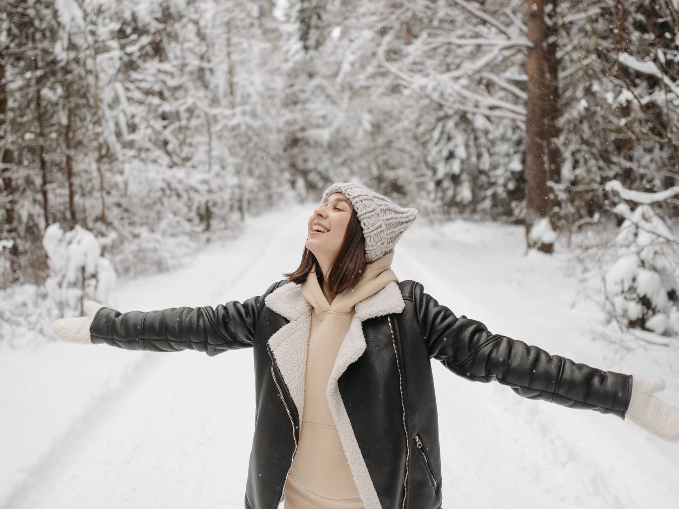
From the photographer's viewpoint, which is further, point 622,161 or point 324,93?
point 324,93

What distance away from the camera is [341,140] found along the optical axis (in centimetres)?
3678

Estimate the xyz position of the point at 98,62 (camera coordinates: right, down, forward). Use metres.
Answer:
(-4.80, -3.84, 8.36)

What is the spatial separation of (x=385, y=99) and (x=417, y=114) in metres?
2.11

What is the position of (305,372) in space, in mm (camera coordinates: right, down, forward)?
(-134, 462, 1639)

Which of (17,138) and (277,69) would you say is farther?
(277,69)

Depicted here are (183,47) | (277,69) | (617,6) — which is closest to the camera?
(617,6)

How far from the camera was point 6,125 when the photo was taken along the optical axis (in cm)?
742

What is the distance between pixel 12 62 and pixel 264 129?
64.6 ft

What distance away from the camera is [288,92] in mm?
33738

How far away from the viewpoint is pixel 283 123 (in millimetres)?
34115

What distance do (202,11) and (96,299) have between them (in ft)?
44.4

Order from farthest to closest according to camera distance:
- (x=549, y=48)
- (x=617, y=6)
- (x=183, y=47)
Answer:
(x=183, y=47) > (x=549, y=48) > (x=617, y=6)

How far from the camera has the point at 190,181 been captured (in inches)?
479

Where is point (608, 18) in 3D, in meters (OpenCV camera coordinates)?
(4.11, -3.61, 6.38)

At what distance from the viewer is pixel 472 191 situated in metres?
17.4

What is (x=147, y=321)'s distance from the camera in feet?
6.02

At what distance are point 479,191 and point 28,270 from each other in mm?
15444

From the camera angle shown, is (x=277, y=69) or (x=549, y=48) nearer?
(x=549, y=48)

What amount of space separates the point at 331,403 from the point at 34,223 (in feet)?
36.1

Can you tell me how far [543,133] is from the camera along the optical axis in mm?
10376

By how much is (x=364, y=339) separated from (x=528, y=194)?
10.6 m

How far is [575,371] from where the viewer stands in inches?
58.3
